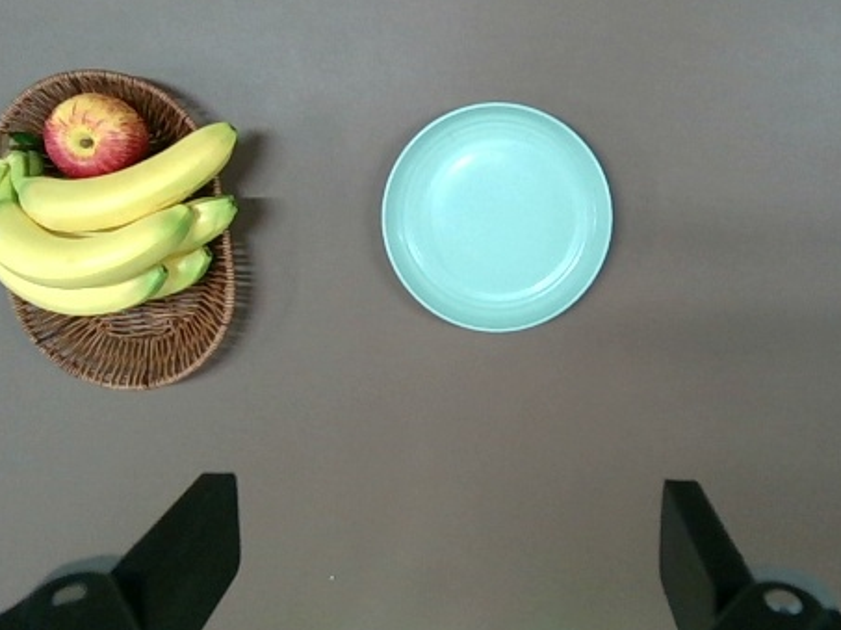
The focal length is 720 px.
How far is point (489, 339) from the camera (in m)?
0.664
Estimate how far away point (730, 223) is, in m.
0.645
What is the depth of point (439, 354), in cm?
66.7
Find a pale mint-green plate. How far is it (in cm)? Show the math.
Position in the image: (494, 218)
Edges: (381, 217), (613, 217)
Size in pixels = 613 - 381 = 232 px
True size ~ 20.1 cm
Depth = focal length * true size / size in pixels = 720 * 20.1 / 232 = 62.4 cm
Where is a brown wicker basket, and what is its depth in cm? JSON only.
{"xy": [140, 346], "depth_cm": 65.7}
